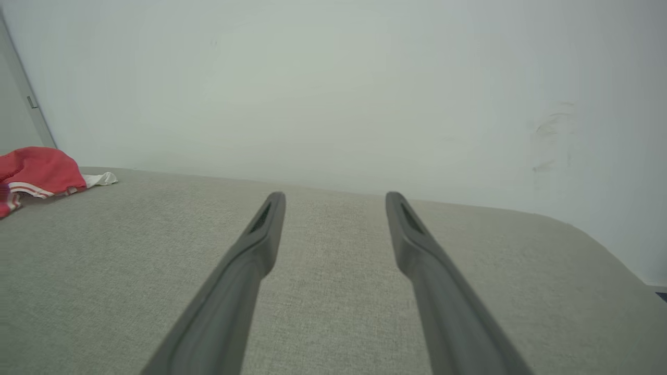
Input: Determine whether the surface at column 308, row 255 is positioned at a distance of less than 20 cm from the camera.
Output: No.
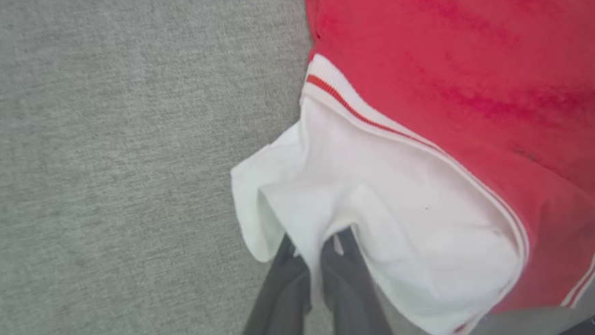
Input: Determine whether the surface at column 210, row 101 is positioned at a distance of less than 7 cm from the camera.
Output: No.
